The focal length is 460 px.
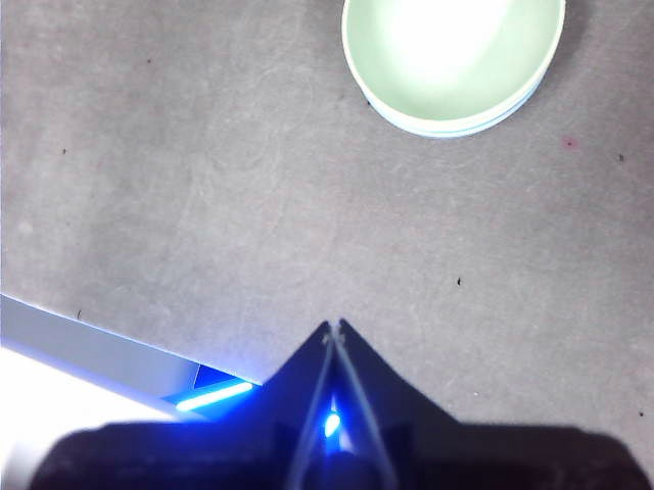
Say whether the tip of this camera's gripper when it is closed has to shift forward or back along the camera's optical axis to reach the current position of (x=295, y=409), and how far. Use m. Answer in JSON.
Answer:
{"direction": "back", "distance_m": 0.051}

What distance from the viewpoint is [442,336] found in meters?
0.364

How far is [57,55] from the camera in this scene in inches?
18.14

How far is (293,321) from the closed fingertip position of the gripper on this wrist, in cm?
26.4

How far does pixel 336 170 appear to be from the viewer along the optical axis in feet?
1.283

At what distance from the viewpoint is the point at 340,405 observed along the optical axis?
11.3 centimetres

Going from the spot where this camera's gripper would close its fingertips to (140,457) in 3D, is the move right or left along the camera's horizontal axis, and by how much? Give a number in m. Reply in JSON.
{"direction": "left", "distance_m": 0.022}

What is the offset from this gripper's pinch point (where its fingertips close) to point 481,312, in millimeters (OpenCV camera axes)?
(114, 28, 225)

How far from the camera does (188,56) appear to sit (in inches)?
16.84

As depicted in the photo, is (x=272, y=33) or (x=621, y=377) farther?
(x=272, y=33)

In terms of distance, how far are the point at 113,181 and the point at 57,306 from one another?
13.3 cm

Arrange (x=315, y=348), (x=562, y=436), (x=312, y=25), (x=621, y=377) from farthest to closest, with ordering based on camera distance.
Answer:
(x=312, y=25) → (x=621, y=377) → (x=315, y=348) → (x=562, y=436)

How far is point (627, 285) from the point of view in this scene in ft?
1.104

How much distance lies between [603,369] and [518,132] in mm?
187

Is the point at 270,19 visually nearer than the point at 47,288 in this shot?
Yes

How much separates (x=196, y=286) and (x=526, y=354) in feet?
0.919

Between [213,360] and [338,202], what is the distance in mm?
178

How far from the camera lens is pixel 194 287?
16.30 inches

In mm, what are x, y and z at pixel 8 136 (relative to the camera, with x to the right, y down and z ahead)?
(-332, -109, 469)

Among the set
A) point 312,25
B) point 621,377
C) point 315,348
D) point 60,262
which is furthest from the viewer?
point 60,262

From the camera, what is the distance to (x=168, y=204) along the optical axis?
0.424m

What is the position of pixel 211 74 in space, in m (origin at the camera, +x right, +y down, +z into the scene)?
(-0.113, -0.155, 0.422)

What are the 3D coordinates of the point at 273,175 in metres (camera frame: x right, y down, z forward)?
(-0.054, -0.060, 0.403)

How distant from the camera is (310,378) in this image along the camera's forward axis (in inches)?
3.73

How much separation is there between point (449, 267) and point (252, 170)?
188 mm

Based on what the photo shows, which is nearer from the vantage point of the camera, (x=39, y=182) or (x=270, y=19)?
(x=270, y=19)

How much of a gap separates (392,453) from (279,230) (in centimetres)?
34.0
